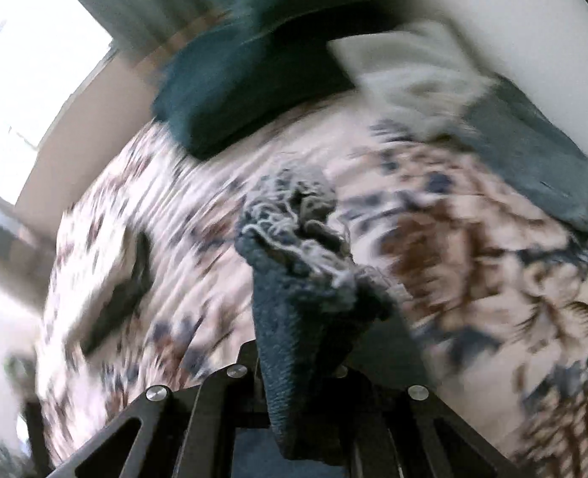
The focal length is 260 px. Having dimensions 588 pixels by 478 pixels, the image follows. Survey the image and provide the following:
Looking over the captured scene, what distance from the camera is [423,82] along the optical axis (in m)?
0.25

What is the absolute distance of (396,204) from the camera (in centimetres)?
23.9

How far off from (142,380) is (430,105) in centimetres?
48.1

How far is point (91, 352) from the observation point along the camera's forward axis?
1.001 ft

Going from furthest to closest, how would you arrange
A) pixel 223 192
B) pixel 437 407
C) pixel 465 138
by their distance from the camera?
1. pixel 223 192
2. pixel 465 138
3. pixel 437 407

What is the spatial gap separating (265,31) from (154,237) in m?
0.38

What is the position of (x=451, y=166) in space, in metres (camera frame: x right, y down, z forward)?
(0.171, -0.081, 0.238)

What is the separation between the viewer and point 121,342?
28.7 cm

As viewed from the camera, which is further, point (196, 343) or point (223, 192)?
point (223, 192)

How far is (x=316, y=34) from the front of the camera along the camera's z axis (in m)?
0.34

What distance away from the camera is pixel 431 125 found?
0.26m

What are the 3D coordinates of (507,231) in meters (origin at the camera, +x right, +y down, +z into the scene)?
(0.193, -0.010, 0.177)

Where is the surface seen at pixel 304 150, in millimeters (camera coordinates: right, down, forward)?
(14, -117, 332)

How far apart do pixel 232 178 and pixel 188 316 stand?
0.652ft

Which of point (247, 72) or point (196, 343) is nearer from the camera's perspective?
point (196, 343)

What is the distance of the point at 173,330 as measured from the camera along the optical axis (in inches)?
10.33

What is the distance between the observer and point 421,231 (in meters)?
0.21

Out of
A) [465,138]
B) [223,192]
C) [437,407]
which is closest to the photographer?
[437,407]

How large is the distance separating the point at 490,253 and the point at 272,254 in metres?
0.21

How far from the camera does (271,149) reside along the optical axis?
1.184ft

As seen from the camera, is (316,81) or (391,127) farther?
(316,81)

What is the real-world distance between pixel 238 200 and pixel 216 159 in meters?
0.13

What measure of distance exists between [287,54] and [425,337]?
0.45 m
